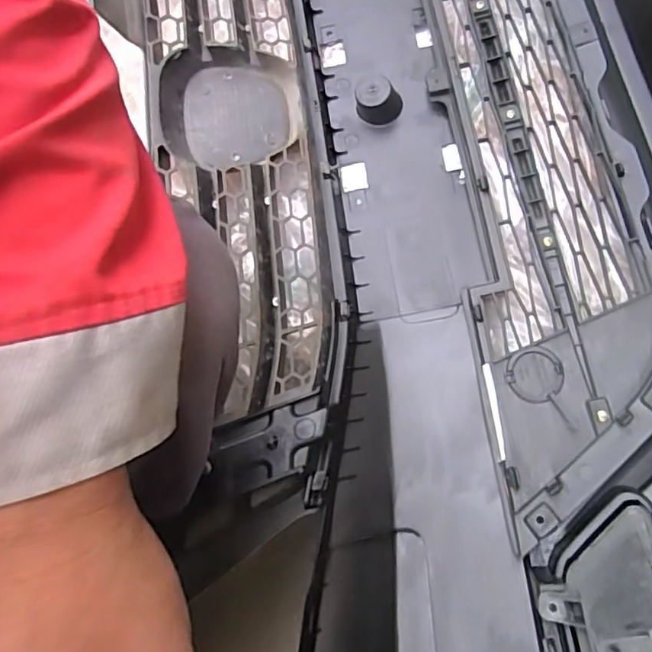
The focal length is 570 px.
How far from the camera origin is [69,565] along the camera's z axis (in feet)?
0.70

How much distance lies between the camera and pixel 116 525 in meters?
0.23

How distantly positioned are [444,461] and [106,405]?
1.194 ft

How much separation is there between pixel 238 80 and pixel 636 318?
1.578ft

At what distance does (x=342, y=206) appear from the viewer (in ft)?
1.99

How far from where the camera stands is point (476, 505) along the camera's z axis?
0.50 m

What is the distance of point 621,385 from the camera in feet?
1.52

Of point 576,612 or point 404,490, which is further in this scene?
point 404,490

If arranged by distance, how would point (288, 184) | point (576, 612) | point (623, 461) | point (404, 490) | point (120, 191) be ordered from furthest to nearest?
point (288, 184) > point (404, 490) > point (623, 461) > point (576, 612) > point (120, 191)

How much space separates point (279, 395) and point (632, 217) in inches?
14.12

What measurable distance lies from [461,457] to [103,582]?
0.36 m

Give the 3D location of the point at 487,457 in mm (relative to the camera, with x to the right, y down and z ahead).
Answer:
(146, 111, 507)

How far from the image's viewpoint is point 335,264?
0.56 meters

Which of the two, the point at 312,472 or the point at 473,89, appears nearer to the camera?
the point at 312,472

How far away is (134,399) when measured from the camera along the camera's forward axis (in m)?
0.23

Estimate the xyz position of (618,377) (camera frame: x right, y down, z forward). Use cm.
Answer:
(24.9, 4.1, 46.6)

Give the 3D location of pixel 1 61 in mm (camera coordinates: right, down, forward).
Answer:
(-118, -99, 209)

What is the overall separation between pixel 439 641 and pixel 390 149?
0.46m

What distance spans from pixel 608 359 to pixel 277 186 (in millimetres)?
356

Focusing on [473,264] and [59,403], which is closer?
[59,403]

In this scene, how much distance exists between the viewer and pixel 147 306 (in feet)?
0.76

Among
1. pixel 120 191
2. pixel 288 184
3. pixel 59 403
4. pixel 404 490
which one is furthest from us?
pixel 288 184

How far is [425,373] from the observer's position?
1.800 ft
